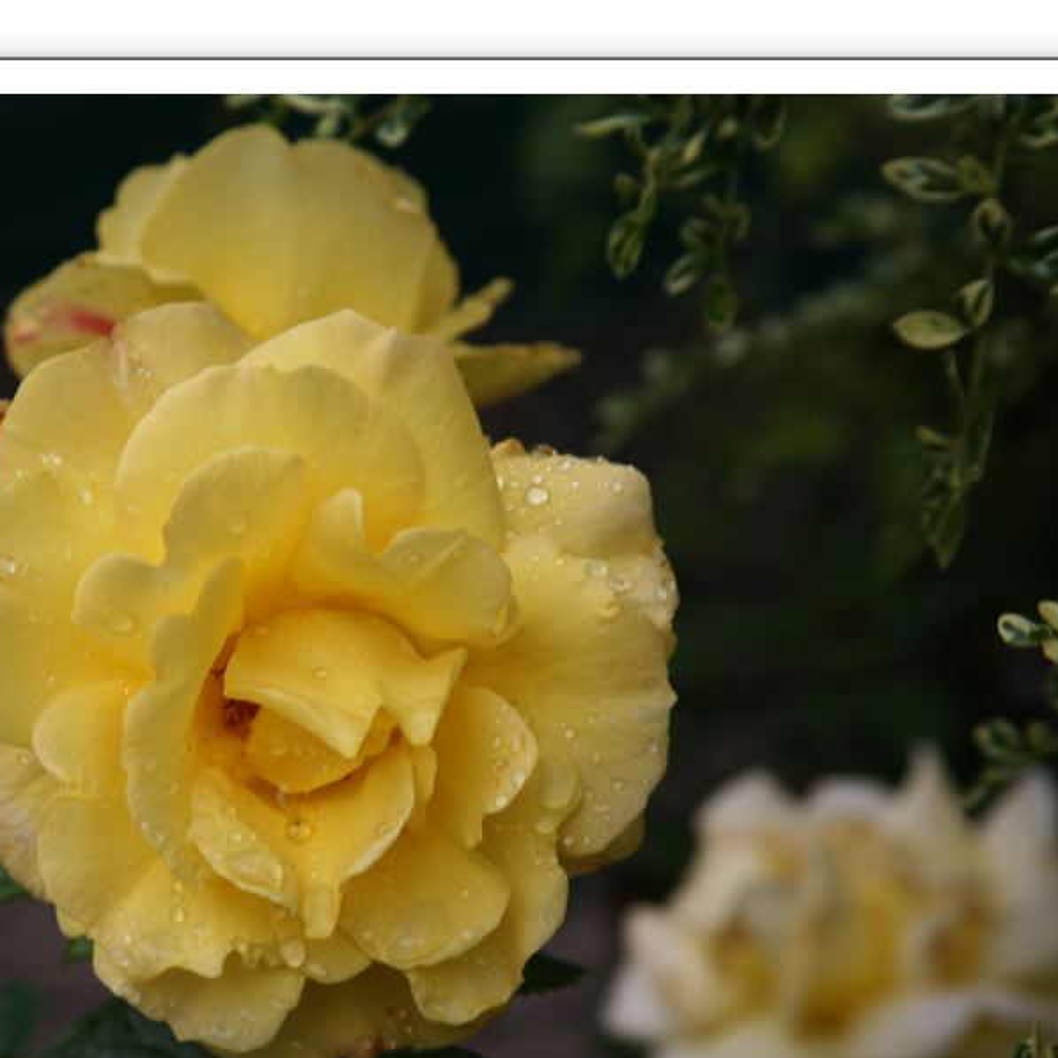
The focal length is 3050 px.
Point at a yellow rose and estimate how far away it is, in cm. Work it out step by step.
Pixel: (303, 679)
Endpoints: (96, 341), (498, 1005)
Span in pixels = √((498 - 96)² + (1005 - 341)²) = 776 px
Physical span ≈ 9.7 cm
Depth = focal length · physical span / span in pixels = 3050 · 9.7 / 776 = 38.1 cm
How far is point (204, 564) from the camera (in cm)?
37.7
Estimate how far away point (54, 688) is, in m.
0.38
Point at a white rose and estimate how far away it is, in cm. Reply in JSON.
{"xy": [858, 952], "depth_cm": 54.7}
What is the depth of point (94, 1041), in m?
0.42
